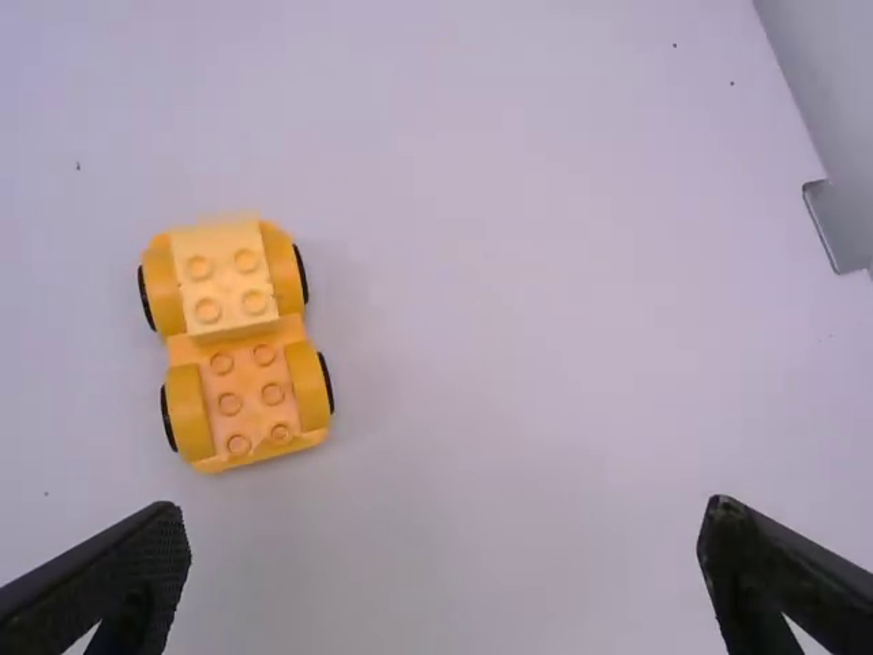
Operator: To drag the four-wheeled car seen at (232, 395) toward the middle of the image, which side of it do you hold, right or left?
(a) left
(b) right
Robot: b
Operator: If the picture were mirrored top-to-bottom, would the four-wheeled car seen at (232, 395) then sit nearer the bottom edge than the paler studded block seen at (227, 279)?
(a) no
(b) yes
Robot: a
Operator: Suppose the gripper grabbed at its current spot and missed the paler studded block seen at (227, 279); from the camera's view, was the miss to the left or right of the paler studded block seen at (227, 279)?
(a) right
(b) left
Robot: a
